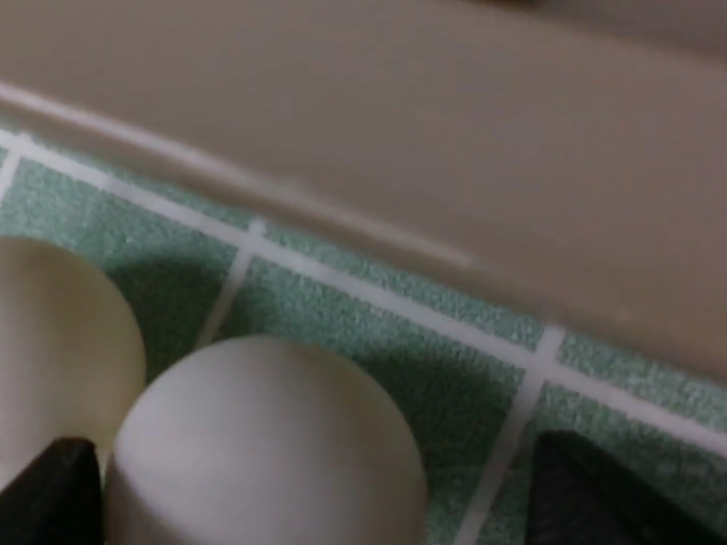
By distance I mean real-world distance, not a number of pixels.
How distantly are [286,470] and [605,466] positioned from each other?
0.035 metres

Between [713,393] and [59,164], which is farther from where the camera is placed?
[59,164]

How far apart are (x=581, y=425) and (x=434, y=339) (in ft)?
0.075

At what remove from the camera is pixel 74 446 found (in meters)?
0.109

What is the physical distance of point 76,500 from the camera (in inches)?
4.01

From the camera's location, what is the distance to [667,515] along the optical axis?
0.095 metres

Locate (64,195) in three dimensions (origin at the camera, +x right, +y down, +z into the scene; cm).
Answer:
(-5.0, -1.3, 15.2)

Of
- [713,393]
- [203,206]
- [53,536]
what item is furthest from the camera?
[203,206]

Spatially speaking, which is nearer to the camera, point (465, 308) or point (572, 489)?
point (572, 489)

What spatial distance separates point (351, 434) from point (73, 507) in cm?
3.2

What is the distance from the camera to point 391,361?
0.135m

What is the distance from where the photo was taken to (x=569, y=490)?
0.105 meters

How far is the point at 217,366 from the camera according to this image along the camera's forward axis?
4.23 inches

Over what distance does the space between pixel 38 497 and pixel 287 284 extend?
5.5 cm

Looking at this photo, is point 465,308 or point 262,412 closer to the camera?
point 262,412

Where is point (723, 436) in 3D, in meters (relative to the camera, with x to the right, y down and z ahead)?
(0.046, 0.021, 0.124)

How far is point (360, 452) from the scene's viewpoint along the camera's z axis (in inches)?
4.05

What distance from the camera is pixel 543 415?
129 mm

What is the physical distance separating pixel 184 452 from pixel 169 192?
0.059m

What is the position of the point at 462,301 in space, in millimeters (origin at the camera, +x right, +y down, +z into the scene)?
(14, 4, 135)

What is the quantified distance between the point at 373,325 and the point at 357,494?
40 mm

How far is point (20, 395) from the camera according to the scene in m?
0.110

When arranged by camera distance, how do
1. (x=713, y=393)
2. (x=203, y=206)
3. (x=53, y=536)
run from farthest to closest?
(x=203, y=206)
(x=713, y=393)
(x=53, y=536)
